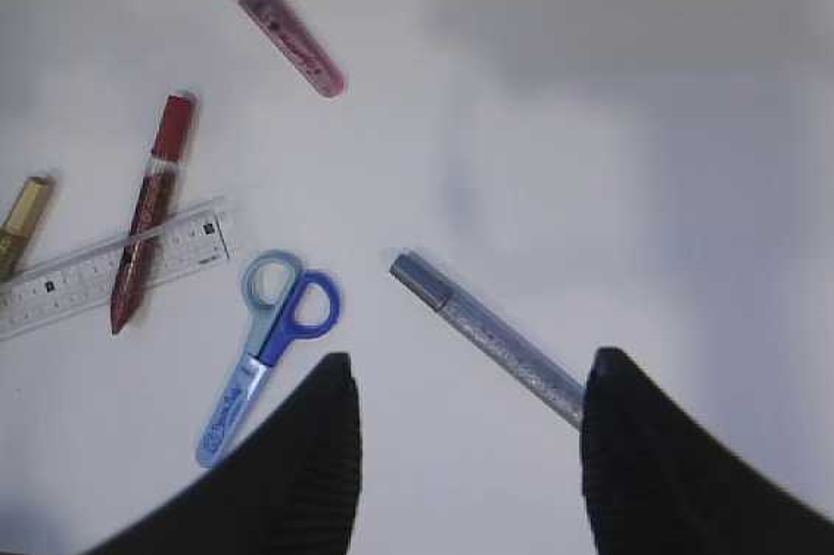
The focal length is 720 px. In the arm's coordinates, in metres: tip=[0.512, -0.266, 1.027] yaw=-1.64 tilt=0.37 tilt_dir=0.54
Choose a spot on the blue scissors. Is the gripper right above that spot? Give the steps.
Blue scissors: pixel (276, 327)
Going straight down, the gripper lands at: (564, 214)
Gap right in the image ≈ -0.147 m
Gap up in the image ≈ -0.061 m
Image right, in the arm's axes = (cos(yaw), sin(yaw)) = (cos(-1.64), sin(-1.64)) = (-0.069, -0.998)
Image up, in the arm's axes = (-sin(yaw), cos(yaw)) = (0.998, -0.069)
Move = gap right × image right + gap up × image up = -0.147 × (-0.069, -0.998) + (-0.061) × (0.998, -0.069) = (-0.051, 0.151) m
Target = tip + move = (0.512, -0.266) + (-0.051, 0.151) = (0.461, -0.115) m
Length of the move = √((-0.051)² + 0.151²) = 0.159 m
Lined up (within 0.02 m)? 0.159 ≥ 0.02, so no
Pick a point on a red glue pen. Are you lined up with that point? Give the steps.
Red glue pen: pixel (155, 196)
Going straight down, the gripper lands at: (564, 214)
Gap right in the image ≈ -0.213 m
Gap up in the image ≈ 0.006 m
Image right, in the arm's axes = (cos(yaw), sin(yaw)) = (cos(-1.64), sin(-1.64)) = (-0.069, -0.998)
Image up, in the arm's axes = (-sin(yaw), cos(yaw)) = (0.998, -0.069)
Move = gap right × image right + gap up × image up = -0.213 × (-0.069, -0.998) + 0.006 × (0.998, -0.069) = (0.021, 0.212) m
Target = tip + move = (0.512, -0.266) + (0.021, 0.212) = (0.533, -0.054) m
Length of the move = √(0.021² + 0.212²) = 0.213 m
Lined up (within 0.02 m)? 0.213 ≥ 0.02, so no
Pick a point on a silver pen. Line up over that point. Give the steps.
Silver pen: pixel (522, 361)
Going straight down, the gripper lands at: (564, 214)
Gap right in the image ≈ -0.018 m
Gap up in the image ≈ -0.070 m
Image right, in the arm's axes = (cos(yaw), sin(yaw)) = (cos(-1.64), sin(-1.64)) = (-0.069, -0.998)
Image up, in the arm's axes = (-sin(yaw), cos(yaw)) = (0.998, -0.069)
Move = gap right × image right + gap up × image up = -0.018 × (-0.069, -0.998) + (-0.070) × (0.998, -0.069) = (-0.069, 0.023) m
Target = tip + move = (0.512, -0.266) + (-0.069, 0.023) = (0.443, -0.243) m
Length of the move = √((-0.069)² + 0.023²) = 0.073 m
Lined up already (within 0.02 m)? 0.073 ≥ 0.02, so no
